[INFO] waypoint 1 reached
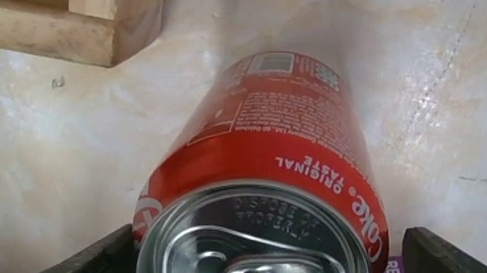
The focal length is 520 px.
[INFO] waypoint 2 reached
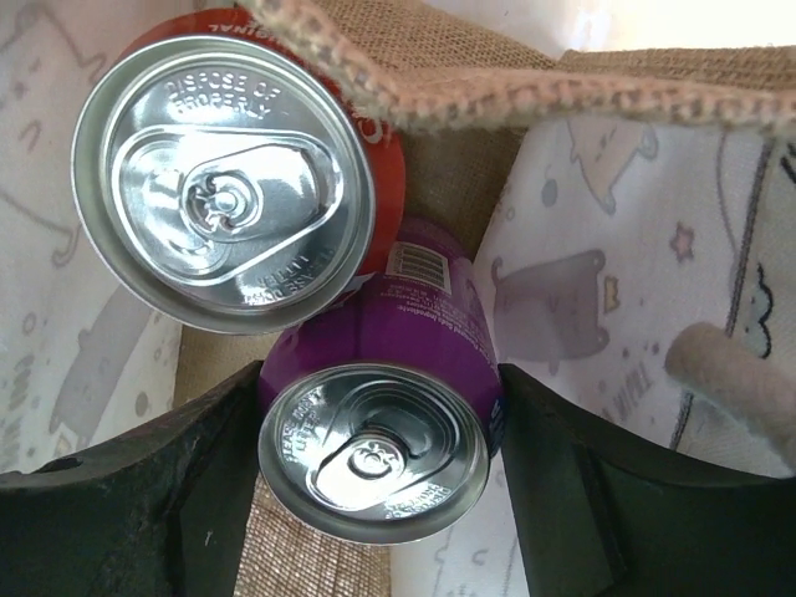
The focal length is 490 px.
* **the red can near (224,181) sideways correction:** Left 0.027 metres
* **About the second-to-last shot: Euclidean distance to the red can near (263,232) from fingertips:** 0.038 metres
